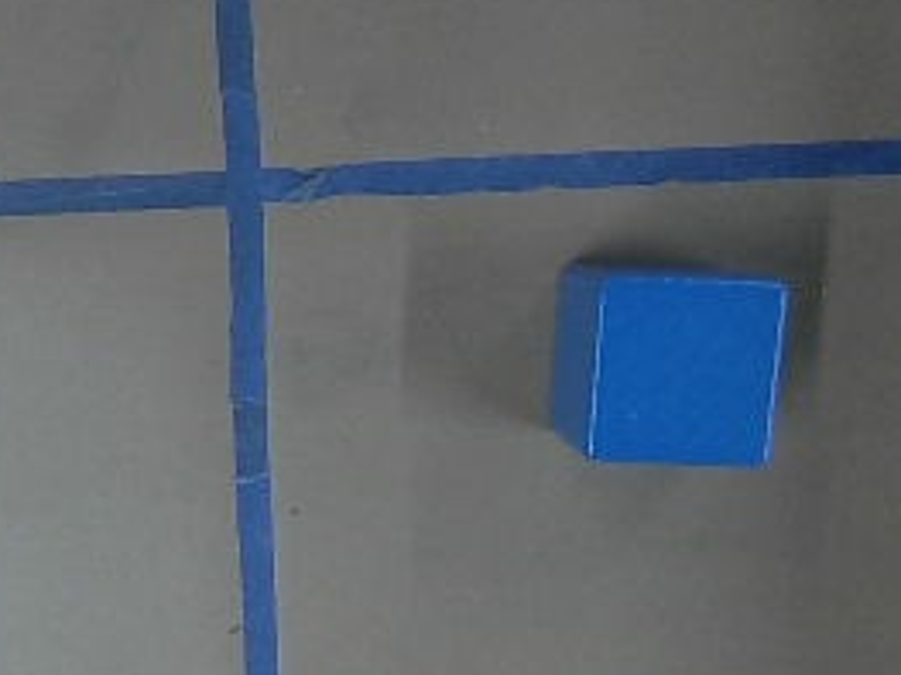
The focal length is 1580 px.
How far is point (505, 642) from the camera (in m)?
0.482
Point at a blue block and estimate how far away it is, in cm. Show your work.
Location: (662, 354)
Edge pixels: (558, 359), (779, 378)
Span in pixels = √((779 − 558)² + (378 − 359)²) = 222 px
True span ≈ 5.9 cm
Distance from the camera = focal length × true span ÷ span in pixels = 1580 × 5.9 ÷ 222 = 42.0 cm
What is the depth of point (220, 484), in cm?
47.0
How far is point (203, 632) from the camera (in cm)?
48.0
